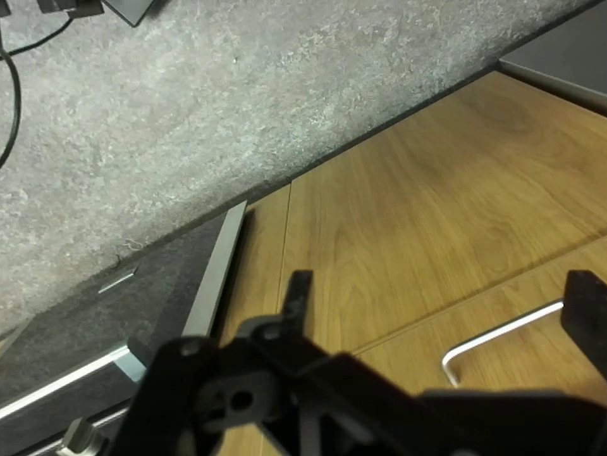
**Question:** In terms of distance to the camera, which is greater: the drawer at (527, 357) or the spot at pixel (98, 254)?
**Answer:** spot at pixel (98, 254)

**Question:** Which object, the spot at pixel (268, 254) or the spot at pixel (32, 104), has more distance to the camera?
**Answer:** spot at pixel (32, 104)

**Question:** What's the depth to the spot at pixel (303, 305)? Measure in inches. A rough figure will do. Leave out the unit.
**Answer:** 5

